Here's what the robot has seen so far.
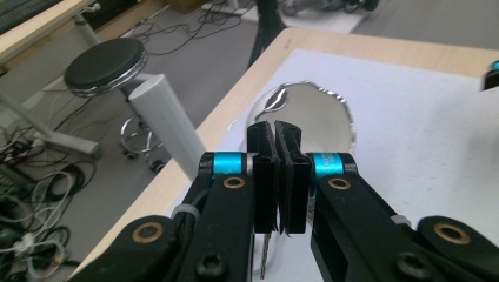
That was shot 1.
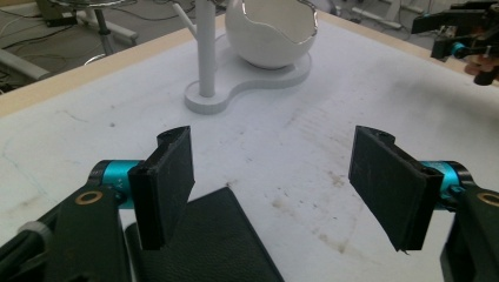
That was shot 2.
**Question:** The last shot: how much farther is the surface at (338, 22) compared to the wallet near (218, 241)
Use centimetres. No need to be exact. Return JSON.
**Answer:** {"estimate_cm": 43}

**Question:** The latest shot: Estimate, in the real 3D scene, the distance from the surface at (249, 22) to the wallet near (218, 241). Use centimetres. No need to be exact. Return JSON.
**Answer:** {"estimate_cm": 26}

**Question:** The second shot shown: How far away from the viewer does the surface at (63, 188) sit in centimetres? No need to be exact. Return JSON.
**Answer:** {"estimate_cm": 24}

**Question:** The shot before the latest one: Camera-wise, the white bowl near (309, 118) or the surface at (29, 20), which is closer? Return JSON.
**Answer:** {"estimate": "white bowl near (309, 118)"}

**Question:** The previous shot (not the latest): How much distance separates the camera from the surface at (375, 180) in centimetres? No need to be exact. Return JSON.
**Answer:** {"estimate_cm": 34}

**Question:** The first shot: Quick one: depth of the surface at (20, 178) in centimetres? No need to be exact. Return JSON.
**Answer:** {"estimate_cm": 129}

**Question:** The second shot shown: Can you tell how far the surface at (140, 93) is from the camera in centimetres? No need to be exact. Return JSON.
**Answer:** {"estimate_cm": 34}

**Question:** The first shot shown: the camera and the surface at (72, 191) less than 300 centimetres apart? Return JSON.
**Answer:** {"estimate": true}

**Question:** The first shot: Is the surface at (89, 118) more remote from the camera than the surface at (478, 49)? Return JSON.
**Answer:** {"estimate": true}

